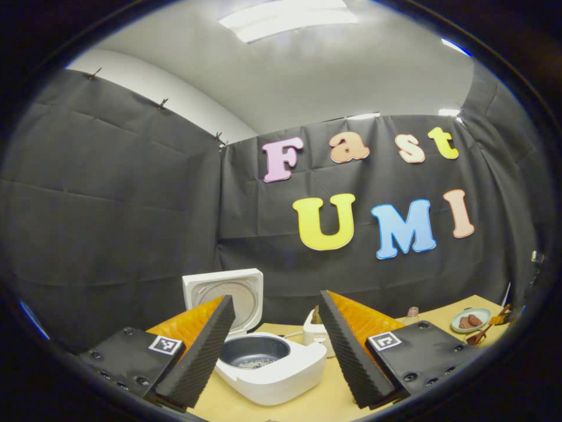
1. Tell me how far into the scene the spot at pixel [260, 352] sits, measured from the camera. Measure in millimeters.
468
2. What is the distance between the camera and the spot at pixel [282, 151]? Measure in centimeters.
125.0
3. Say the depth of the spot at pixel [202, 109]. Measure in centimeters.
205.6
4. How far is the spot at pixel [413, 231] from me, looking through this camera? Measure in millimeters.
793
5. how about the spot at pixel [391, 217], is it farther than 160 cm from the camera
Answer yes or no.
no
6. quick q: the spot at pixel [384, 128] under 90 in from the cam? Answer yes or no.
yes
